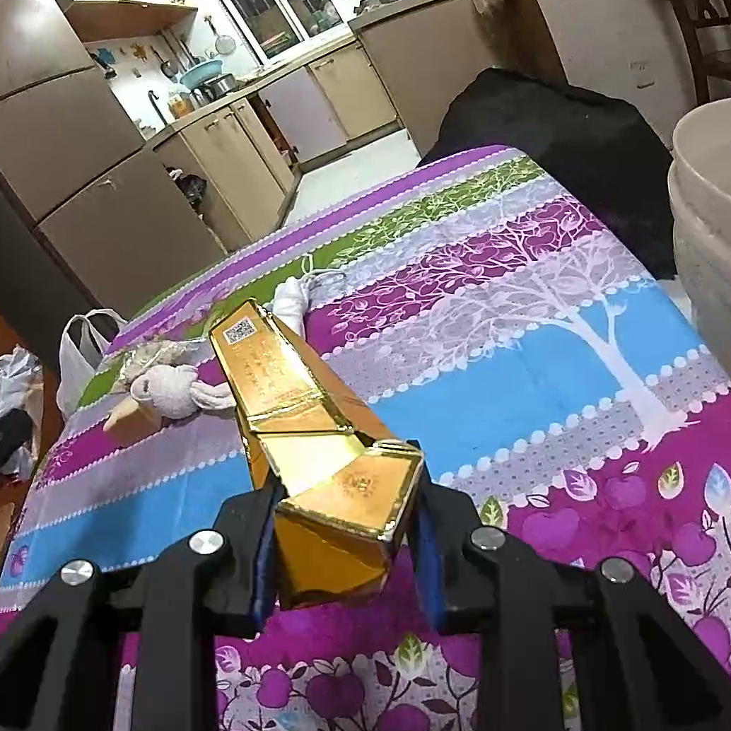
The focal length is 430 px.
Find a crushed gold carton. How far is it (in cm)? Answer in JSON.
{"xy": [351, 479], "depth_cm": 9.7}
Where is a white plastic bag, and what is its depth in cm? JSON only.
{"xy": [83, 345], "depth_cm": 78.3}
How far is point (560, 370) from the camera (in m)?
0.189
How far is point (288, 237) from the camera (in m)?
0.498
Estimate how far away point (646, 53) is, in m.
0.936
